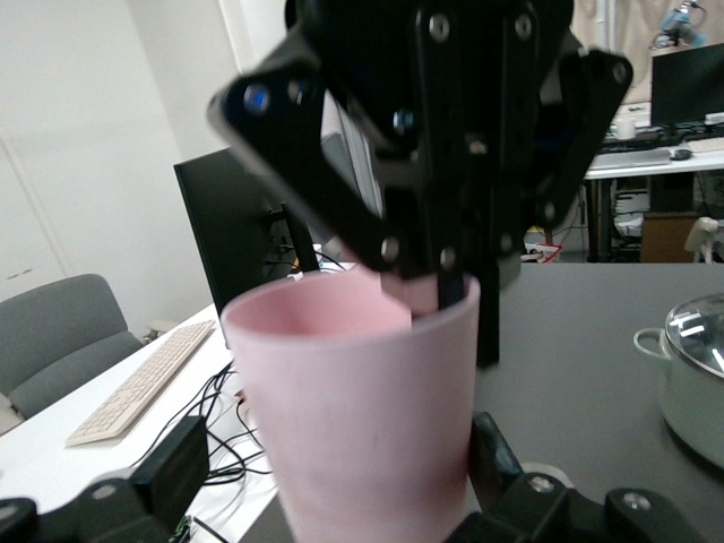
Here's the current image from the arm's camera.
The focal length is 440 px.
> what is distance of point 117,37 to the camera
~218.9 cm
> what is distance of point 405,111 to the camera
~11.5 cm
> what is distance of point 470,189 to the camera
~13.2 cm
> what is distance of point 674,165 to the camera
~182.9 cm
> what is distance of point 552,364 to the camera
~76.5 cm
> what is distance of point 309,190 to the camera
~11.4 cm
